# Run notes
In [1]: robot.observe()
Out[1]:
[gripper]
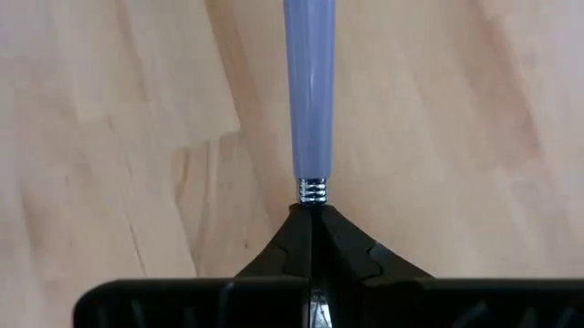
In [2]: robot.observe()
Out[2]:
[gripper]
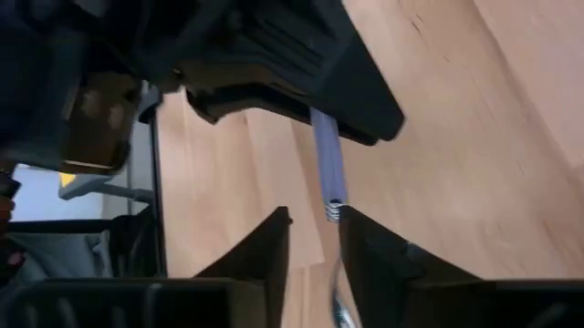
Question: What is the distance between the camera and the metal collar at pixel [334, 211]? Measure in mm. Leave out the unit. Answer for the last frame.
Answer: 107

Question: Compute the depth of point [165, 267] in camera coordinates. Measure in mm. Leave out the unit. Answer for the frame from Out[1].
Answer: 161

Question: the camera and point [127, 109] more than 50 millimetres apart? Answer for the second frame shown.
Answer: yes

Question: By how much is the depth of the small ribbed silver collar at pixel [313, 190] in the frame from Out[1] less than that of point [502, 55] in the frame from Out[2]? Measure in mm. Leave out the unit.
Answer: 48

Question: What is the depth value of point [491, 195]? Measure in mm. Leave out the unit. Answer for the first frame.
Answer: 145

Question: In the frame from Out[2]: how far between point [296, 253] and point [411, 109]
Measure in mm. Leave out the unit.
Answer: 126

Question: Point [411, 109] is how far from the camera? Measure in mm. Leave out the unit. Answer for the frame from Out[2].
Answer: 179

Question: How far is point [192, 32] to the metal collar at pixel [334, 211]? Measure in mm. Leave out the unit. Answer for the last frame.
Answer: 76

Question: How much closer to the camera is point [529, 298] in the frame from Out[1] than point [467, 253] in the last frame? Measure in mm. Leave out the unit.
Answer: 116

